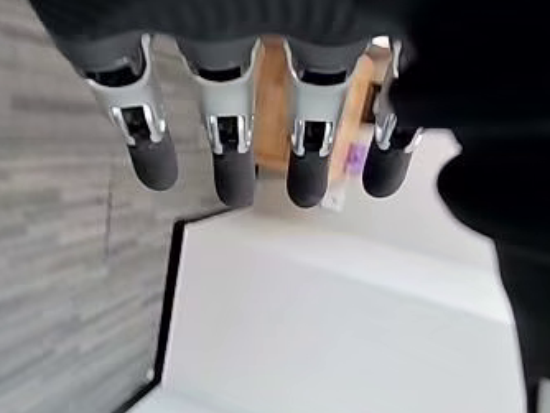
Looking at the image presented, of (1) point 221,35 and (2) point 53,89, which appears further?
(2) point 53,89

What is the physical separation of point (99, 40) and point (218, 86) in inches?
1.97

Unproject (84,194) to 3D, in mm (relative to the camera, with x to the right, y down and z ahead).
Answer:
(-383, -21, 1047)

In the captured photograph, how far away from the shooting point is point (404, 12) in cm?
6.7

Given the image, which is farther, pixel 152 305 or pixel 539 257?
pixel 152 305

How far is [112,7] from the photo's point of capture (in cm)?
8.4

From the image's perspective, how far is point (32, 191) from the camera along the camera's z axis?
36.26 inches

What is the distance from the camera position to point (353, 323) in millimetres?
1225

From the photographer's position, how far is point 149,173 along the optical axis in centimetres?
17.9

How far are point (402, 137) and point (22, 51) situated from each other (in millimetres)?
839

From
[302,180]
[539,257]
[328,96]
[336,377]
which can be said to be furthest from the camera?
[336,377]

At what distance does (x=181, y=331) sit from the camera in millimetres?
1381

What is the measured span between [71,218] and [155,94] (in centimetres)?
96.2

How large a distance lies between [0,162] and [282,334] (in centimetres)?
74.8

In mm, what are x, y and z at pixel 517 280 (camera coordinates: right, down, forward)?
(33, 10, 71)

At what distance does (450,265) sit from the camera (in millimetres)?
1559

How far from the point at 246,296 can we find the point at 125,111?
1.202 meters

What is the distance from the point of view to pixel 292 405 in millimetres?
1271

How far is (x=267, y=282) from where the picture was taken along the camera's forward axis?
51.06 inches

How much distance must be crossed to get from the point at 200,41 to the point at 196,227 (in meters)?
1.287

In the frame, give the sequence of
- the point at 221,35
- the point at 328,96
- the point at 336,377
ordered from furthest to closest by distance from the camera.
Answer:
the point at 336,377
the point at 328,96
the point at 221,35

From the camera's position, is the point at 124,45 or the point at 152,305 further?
the point at 152,305

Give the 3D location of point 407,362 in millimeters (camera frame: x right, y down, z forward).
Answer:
(314, 369, 1182)
